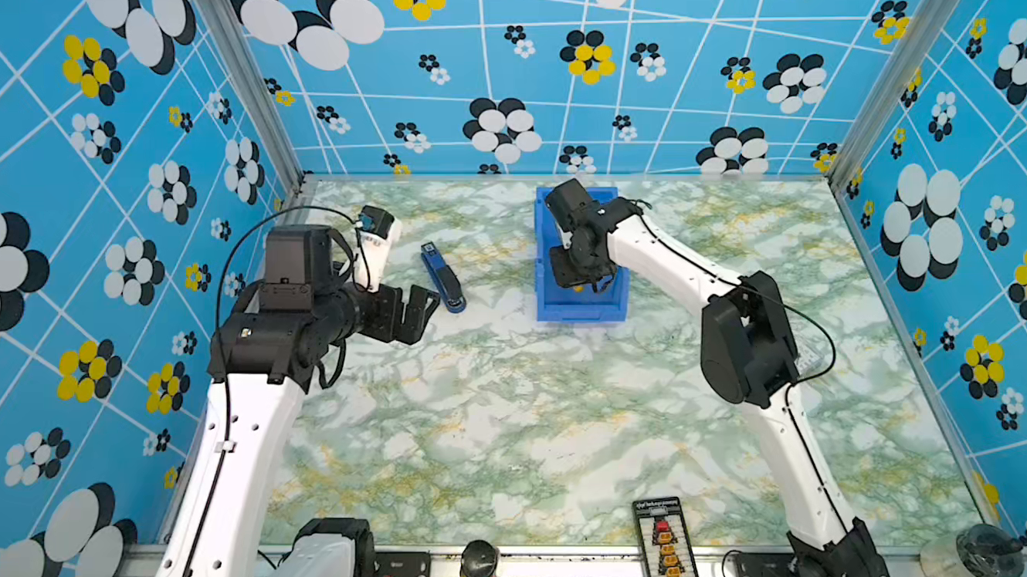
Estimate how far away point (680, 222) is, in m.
1.149
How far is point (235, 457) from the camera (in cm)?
43.1
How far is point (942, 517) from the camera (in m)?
0.799
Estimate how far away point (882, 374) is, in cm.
94.2
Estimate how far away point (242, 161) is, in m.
1.072
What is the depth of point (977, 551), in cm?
67.9
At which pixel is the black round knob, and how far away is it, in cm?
(479, 560), 67.5 cm
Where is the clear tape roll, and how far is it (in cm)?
(971, 558), 67.4 cm
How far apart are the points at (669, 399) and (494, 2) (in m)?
0.720
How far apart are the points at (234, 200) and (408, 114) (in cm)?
36.5
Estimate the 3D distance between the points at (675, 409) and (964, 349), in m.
0.470
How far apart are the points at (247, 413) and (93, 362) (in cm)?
42.3
